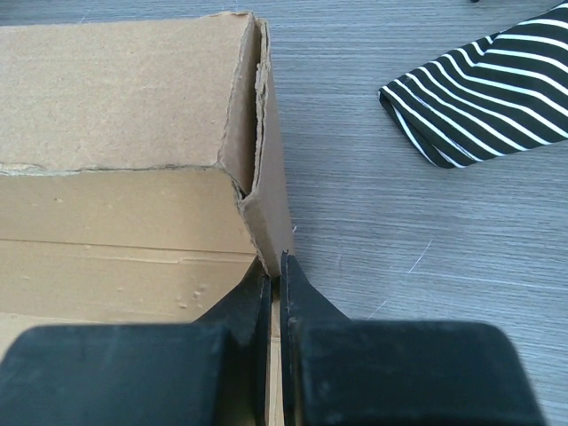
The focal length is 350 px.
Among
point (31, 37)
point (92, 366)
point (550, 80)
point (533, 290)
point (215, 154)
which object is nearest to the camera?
point (92, 366)

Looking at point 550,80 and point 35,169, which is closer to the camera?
point 35,169

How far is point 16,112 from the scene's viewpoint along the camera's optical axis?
9.8 centimetres

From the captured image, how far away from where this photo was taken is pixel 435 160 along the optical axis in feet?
0.78

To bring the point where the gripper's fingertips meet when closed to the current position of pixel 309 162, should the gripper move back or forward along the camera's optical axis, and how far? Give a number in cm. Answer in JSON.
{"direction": "forward", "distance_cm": 11.4}

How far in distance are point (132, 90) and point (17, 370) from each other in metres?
0.08

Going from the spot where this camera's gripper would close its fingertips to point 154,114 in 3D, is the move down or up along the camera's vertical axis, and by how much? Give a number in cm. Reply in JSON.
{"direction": "up", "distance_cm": 4.4}

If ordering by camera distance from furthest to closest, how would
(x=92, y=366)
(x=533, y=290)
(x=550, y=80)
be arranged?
1. (x=533, y=290)
2. (x=550, y=80)
3. (x=92, y=366)

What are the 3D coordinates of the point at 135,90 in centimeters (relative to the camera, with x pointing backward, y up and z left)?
(-9.6, 3.5, 4.0)

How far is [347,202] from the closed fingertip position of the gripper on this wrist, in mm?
121

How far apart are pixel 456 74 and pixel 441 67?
0.01m

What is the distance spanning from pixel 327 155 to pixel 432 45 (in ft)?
0.37

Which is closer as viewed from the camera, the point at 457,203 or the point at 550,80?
the point at 550,80

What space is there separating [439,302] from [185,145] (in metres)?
0.21

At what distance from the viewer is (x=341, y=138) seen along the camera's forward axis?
26.1 cm

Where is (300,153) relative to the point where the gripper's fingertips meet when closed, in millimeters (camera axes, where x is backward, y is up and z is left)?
(-115, 66, -18)

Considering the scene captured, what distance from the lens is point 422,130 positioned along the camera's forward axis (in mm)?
234

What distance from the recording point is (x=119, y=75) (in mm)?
99

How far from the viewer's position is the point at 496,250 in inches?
9.22

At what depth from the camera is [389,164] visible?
253mm

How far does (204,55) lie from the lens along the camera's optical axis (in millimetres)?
98

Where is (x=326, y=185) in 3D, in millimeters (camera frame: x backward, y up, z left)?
(-259, 23, -35)

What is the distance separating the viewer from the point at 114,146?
8.7 centimetres

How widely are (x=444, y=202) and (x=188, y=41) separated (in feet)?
0.67

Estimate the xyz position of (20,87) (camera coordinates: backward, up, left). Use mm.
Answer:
(-103, 39, 77)

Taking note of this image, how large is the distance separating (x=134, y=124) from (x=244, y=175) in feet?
0.10

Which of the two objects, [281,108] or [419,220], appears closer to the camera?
[419,220]
